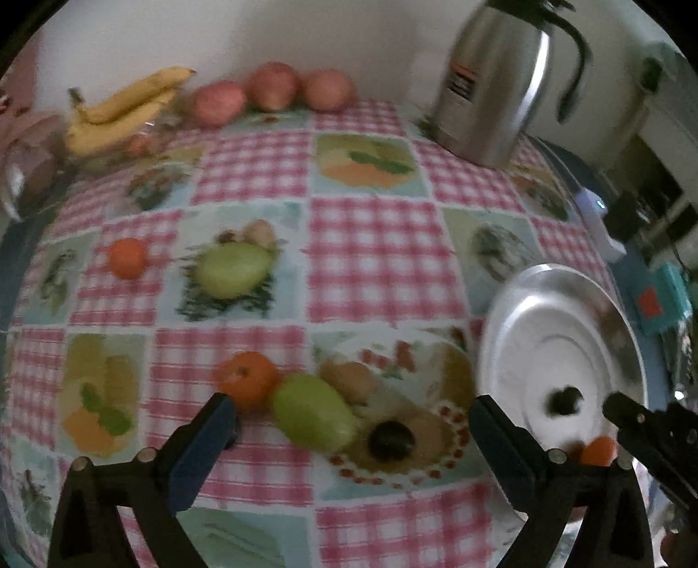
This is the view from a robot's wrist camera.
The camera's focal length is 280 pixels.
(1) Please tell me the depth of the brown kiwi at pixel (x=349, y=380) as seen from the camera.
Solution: Approx. 6.2 inches.
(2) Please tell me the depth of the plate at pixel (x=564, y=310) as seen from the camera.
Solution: Approx. 8.4 inches.
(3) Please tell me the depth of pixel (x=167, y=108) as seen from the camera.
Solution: Approx. 10.5 inches.
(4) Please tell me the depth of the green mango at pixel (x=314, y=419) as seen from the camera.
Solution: Approx. 5.2 inches.
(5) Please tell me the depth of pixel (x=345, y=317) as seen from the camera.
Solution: Approx. 7.7 inches.
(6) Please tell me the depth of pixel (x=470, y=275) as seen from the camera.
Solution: Approx. 8.8 inches.
